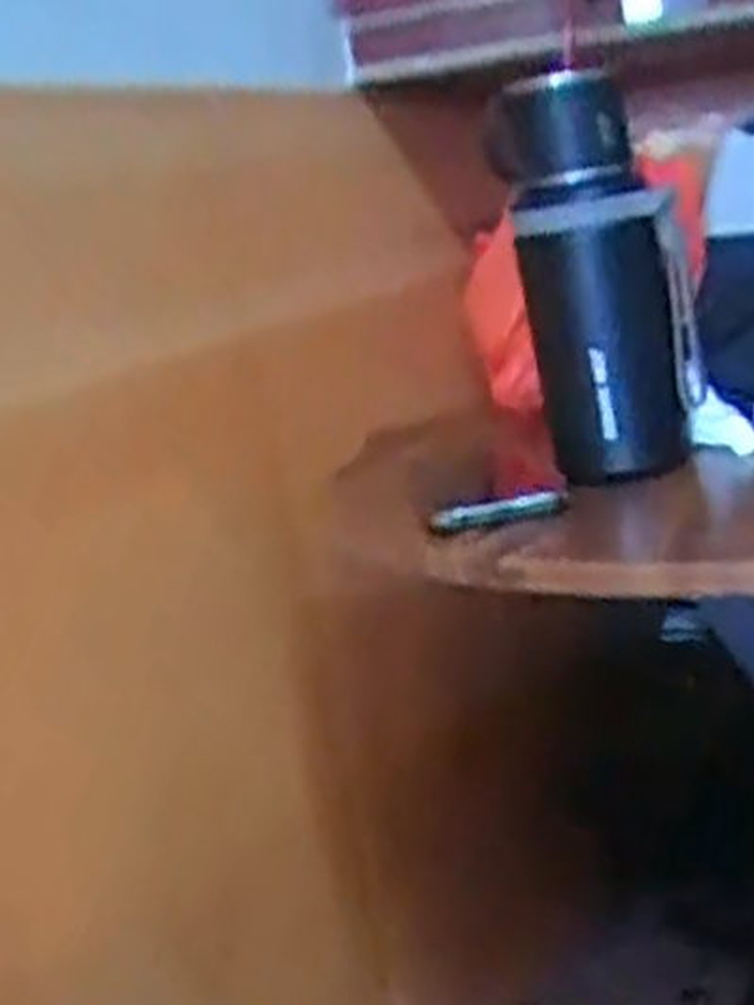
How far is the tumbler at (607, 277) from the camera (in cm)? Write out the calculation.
Opposite edges: (562, 70), (644, 478)
Actual size: about 24.9 cm
Apparent size = sqrt((644 - 562)^2 + (478 - 70)^2) = 416 px
Focal length: about 1430 px
Depth = focal length * actual size / apparent size = 1430 * 24.9 / 416 = 85.6 cm
